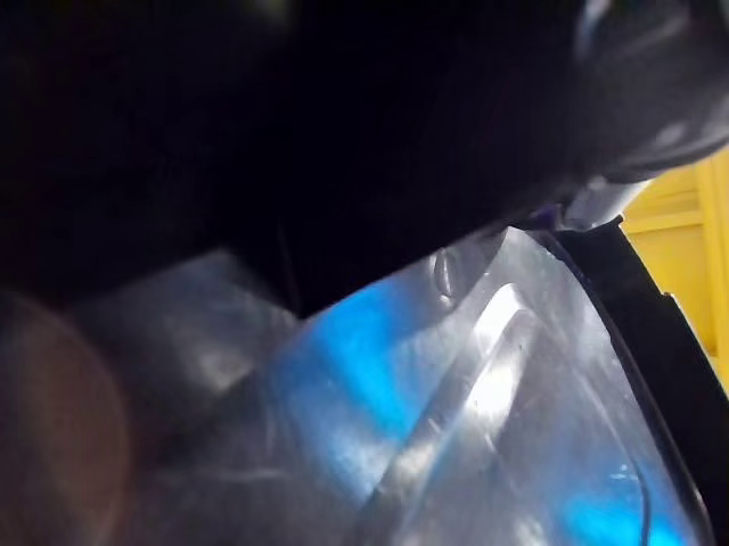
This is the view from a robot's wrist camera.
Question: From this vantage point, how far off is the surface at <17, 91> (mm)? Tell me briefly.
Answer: Roughly 82 millimeters.

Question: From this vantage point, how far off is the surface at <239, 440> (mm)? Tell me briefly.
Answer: Roughly 75 millimeters.

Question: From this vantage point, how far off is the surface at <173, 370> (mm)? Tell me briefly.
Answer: Roughly 72 millimeters.

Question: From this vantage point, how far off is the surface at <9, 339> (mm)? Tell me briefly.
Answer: Roughly 57 millimeters.

